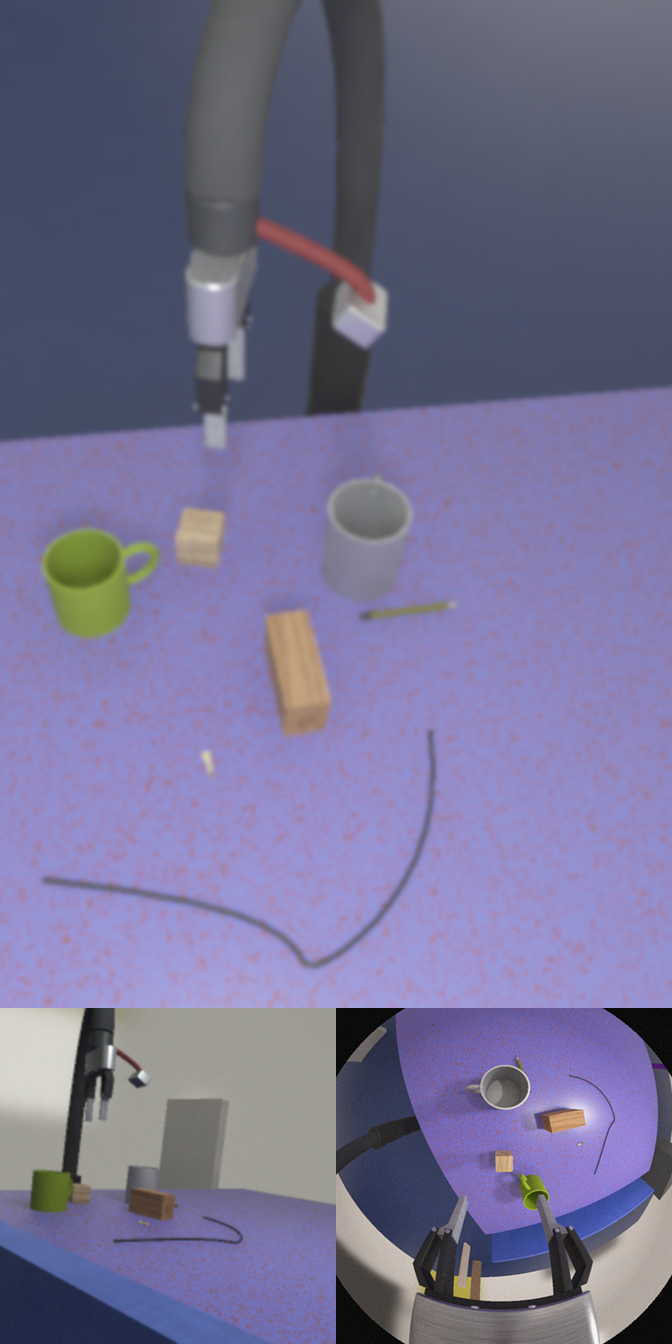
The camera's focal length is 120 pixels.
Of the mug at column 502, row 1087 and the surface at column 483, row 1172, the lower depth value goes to the mug at column 502, row 1087.
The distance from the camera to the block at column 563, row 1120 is 229 mm.
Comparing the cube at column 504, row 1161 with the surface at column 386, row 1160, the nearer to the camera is the cube at column 504, row 1161.
